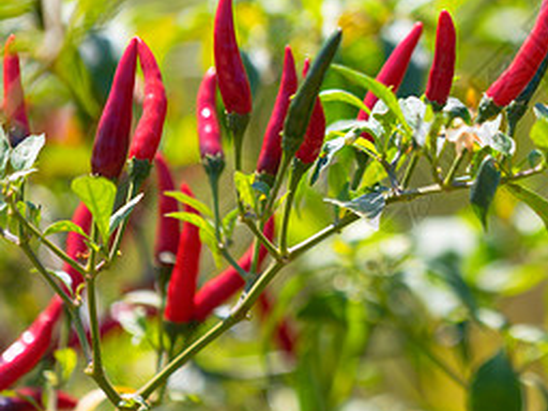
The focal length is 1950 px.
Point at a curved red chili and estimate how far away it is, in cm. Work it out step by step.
Pixel: (116, 118)
Endpoints: (103, 176), (133, 39)
Apparent size = sqrt((133 - 103)^2 + (176 - 39)^2) = 140 px
Real size ≈ 4.1 cm
Distance = focal length * real size / apparent size = 1950 * 4.1 / 140 = 57.1 cm
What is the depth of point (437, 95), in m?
0.544
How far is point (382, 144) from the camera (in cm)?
54.4
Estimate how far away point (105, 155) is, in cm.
56.4
